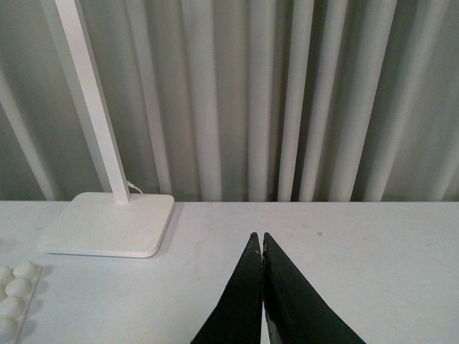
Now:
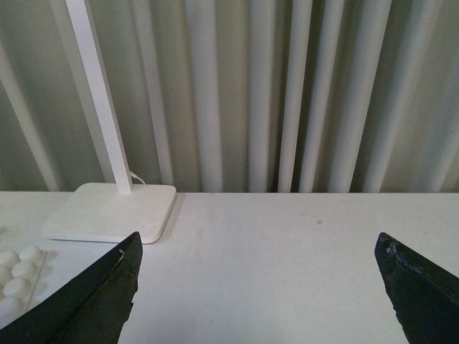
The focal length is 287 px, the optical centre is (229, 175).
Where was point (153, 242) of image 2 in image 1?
[151, 256]
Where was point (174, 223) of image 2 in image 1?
[172, 234]
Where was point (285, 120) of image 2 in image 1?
[286, 128]
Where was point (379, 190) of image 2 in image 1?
[381, 199]
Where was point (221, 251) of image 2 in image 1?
[221, 265]
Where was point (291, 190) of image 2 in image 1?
[291, 198]
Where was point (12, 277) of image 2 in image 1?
[6, 296]
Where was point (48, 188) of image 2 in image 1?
[44, 196]
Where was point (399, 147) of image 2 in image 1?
[401, 154]
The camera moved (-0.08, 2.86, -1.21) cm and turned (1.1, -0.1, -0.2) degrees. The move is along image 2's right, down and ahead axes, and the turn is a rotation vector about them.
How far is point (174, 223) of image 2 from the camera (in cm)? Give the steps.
Same point in image 1: (172, 234)
Lens distortion: small
Corrected for the turn = (172, 234) rotated by (-1.1, 0.1, 0.2) degrees = (172, 240)
Parallax in y = 240 - 223 = 17 px
Pixels from centre = 240 - 175 = 65 px
Depth = (focal length * move down - pixels from centre * move ahead) / parallax = (287 * 2.86 - 65 * (-1.21)) / 17 = (820.82 - (-78.65)) / 17 = 899.47 / 17 = 52.9 cm
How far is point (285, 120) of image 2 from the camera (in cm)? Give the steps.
Same point in image 1: (286, 128)
Lens distortion: small
Corrected for the turn = (286, 128) rotated by (-1.1, 0.1, 0.2) degrees = (287, 134)
Parallax in y = 134 - 120 = 14 px
Pixels from centre = 134 - 175 = -41 px
Depth = (focal length * move down - pixels from centre * move ahead) / parallax = (287 * 2.86 - (-41) * (-1.21)) / 14 = (820.82 - 49.61) / 14 = 771.21 / 14 = 55.1 cm
